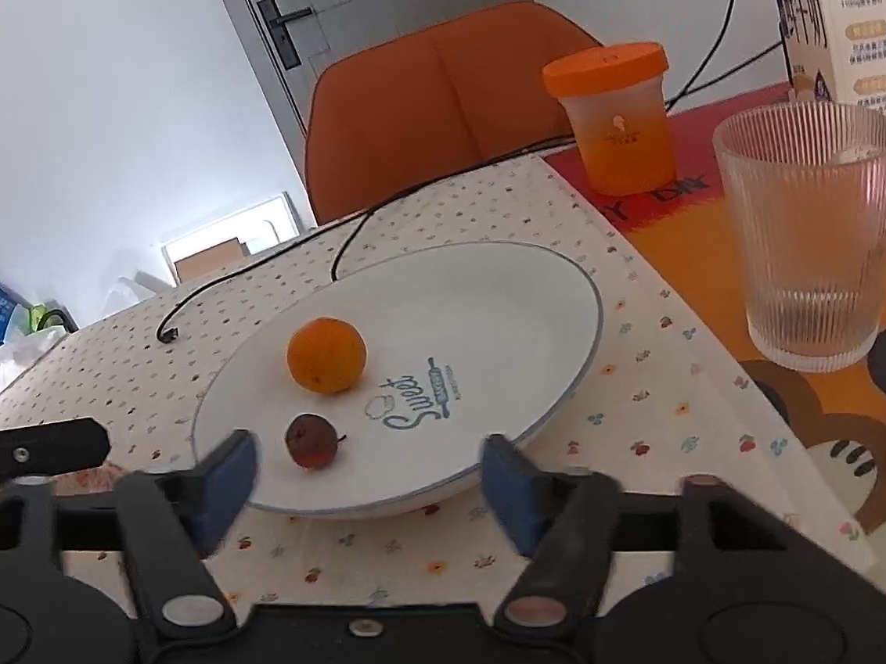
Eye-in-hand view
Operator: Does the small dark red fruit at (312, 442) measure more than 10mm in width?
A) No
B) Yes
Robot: B
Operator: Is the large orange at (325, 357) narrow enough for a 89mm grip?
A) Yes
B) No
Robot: A
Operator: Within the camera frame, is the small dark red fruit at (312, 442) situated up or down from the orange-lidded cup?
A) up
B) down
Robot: B
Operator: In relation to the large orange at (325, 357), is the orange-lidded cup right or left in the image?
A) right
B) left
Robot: A
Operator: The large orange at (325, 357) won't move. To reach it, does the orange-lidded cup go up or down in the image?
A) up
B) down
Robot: B
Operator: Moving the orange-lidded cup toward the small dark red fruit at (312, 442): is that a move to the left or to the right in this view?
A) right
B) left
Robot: B
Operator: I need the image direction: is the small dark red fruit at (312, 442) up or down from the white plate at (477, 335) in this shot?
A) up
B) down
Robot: B
